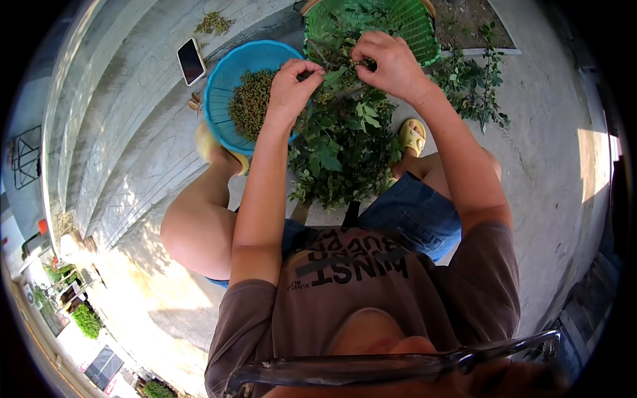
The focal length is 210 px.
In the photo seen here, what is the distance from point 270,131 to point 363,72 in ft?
0.542

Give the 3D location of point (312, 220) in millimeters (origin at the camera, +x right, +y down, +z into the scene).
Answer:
(-6, 56, 907)

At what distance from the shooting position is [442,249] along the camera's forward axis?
366 millimetres

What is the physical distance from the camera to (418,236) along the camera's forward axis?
0.374 m

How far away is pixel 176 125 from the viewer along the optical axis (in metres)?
0.674

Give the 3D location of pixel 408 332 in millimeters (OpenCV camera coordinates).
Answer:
(105, 140, 180)

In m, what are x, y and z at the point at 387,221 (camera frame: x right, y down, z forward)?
(0.164, 0.032, 0.436)

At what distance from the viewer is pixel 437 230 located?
346mm

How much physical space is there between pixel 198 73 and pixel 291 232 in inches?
21.26

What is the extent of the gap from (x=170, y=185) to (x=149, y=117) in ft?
1.112

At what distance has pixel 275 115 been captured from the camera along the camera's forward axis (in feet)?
0.852

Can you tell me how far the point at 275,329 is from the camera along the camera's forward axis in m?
0.204

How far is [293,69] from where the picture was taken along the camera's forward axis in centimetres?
25.1

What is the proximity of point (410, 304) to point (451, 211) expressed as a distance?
0.650 ft

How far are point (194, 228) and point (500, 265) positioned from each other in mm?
437

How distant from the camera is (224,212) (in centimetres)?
37.7

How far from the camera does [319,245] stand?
0.381 m
